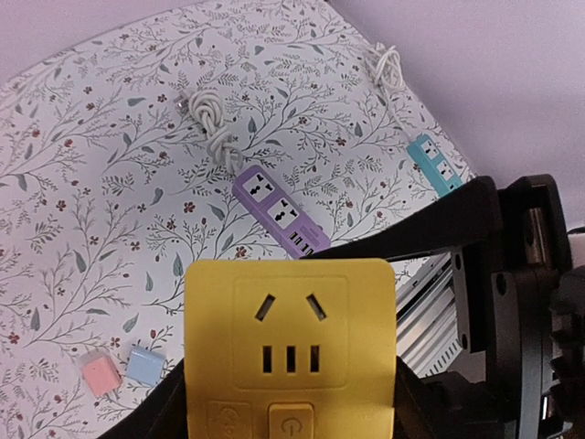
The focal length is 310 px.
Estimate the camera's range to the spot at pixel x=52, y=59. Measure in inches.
17.0 in
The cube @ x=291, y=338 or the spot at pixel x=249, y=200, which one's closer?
The cube @ x=291, y=338
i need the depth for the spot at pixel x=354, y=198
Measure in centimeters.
49.9 cm
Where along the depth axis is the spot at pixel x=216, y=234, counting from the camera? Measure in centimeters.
42.2 cm
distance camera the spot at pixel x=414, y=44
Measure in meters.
0.626 m
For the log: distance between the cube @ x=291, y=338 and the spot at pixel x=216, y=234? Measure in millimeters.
358 mm
